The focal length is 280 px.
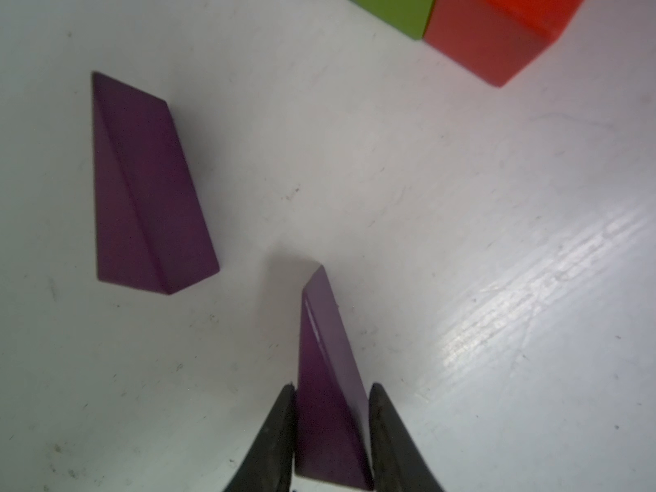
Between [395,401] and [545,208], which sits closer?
[545,208]

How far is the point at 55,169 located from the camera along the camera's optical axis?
4.72 inches

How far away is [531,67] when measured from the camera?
82 millimetres

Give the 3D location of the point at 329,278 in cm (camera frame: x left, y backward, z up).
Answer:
(-0.1, -10.6, -1.2)

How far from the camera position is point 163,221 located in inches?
3.59

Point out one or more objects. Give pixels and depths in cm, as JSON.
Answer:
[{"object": "purple wedge", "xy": [329, 374], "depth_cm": 8.2}]

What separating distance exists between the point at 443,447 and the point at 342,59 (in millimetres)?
140

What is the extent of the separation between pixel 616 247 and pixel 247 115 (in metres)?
0.130

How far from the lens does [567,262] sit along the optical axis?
0.089 m

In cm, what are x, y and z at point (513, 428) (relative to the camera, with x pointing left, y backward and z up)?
(-6.9, -10.2, -6.4)

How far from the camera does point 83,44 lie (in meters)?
0.108

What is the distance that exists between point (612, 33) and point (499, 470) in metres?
0.143

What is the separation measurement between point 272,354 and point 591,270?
118 mm

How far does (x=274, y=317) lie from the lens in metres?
0.113

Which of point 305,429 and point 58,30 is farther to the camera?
point 58,30

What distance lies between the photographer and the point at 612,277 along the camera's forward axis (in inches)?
3.45

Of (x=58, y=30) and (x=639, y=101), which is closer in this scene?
(x=639, y=101)

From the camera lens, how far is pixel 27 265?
131 mm
